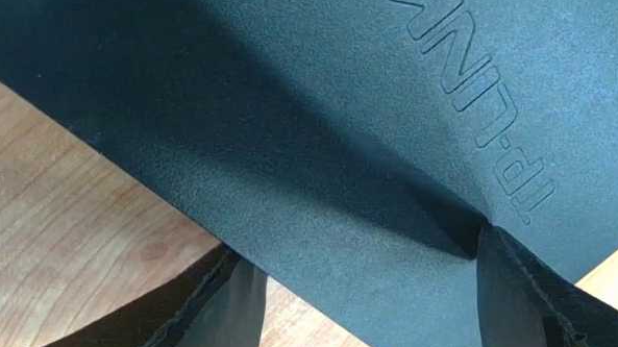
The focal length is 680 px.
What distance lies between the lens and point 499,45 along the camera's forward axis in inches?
4.43

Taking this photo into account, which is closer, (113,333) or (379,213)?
(113,333)

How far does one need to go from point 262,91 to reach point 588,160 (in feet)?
0.269

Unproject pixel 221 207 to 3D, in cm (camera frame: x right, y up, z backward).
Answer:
(-1.4, -0.6, -11.2)

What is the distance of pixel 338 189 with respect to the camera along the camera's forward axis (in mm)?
119

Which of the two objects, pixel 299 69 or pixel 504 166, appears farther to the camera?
pixel 504 166

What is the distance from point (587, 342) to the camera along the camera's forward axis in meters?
0.082

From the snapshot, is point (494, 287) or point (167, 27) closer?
point (167, 27)

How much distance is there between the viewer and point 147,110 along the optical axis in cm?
9.6

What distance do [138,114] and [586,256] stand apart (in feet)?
0.410

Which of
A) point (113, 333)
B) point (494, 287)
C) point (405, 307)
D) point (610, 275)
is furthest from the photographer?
point (610, 275)

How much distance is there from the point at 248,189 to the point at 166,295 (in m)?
0.021

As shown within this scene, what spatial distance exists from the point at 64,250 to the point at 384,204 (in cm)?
6.2

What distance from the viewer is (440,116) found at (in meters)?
0.118

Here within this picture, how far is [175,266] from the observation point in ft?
0.489

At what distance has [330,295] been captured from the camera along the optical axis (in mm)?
136

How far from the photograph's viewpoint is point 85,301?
14.5 cm

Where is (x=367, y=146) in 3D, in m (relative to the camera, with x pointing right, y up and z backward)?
(0.010, 0.005, -0.115)

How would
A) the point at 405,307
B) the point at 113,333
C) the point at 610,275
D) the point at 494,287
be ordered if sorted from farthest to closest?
the point at 610,275, the point at 405,307, the point at 494,287, the point at 113,333

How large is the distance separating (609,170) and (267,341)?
9.6cm

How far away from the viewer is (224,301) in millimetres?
110

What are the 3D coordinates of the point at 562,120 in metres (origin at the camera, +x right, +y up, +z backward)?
(0.051, 0.011, -0.132)

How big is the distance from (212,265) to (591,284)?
0.173 metres
